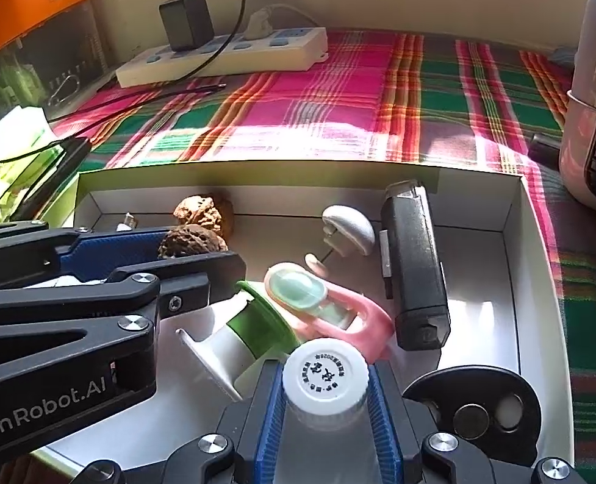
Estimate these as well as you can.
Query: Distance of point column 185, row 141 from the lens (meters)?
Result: approx. 0.269 meters
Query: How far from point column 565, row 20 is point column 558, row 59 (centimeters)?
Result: approx. 7.9 centimeters
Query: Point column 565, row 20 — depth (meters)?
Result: approx. 0.298 meters
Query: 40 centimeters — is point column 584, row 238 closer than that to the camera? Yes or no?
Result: yes
